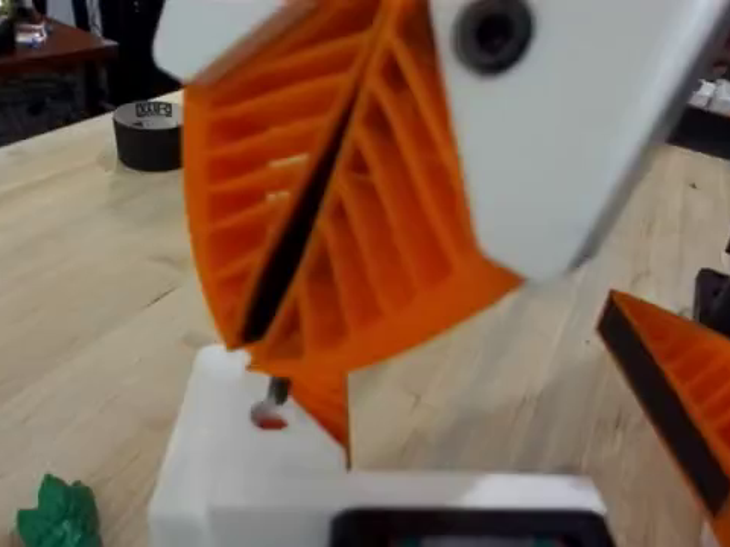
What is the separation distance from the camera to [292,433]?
0.112 meters

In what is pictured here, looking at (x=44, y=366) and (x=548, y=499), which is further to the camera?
(x=44, y=366)

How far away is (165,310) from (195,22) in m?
0.328

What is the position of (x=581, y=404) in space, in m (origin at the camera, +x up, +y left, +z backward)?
(-0.094, -0.154, -0.399)

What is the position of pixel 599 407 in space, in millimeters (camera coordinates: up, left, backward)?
(-96, -166, -399)

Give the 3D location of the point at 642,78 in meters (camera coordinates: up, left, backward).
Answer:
(0.027, -0.039, -0.079)

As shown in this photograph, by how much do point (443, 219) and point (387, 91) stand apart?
27 millimetres

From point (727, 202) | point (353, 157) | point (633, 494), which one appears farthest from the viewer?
point (727, 202)

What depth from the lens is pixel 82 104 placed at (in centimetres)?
301.4

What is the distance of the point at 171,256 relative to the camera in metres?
0.476

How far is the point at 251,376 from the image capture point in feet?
0.403

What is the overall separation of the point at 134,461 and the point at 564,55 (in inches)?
12.32

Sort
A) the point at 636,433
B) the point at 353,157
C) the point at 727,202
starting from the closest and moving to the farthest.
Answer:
the point at 353,157 < the point at 636,433 < the point at 727,202

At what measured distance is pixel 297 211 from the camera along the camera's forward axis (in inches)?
4.92

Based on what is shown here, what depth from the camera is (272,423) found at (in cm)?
11.7

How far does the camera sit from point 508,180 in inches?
3.61

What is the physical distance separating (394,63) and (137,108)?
0.591m

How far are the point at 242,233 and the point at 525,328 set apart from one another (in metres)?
0.368

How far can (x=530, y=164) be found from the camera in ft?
0.292

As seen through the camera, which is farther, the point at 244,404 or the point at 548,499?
the point at 244,404

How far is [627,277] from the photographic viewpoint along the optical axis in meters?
0.549

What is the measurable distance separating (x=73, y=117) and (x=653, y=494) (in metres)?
3.182
